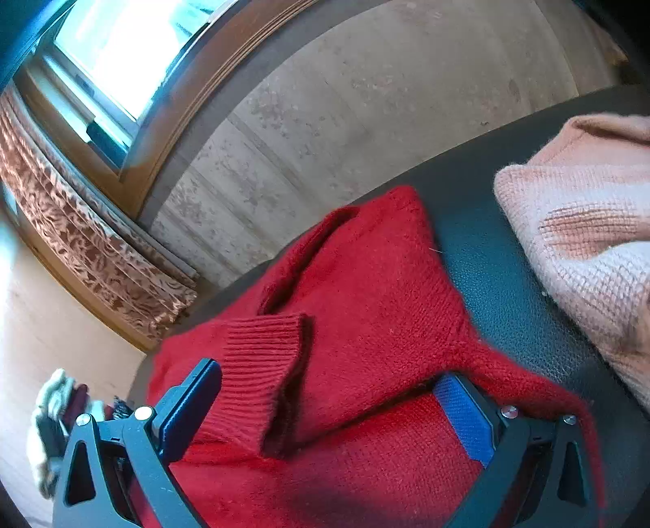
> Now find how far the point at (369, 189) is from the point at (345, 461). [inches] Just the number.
20.8
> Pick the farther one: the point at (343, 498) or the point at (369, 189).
point at (369, 189)
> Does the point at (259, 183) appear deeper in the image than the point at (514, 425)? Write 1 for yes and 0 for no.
1
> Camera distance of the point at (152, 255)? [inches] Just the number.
22.0
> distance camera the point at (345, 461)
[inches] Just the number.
4.3
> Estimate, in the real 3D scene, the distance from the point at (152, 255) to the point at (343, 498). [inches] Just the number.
27.0
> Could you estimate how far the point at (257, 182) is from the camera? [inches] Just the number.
20.8
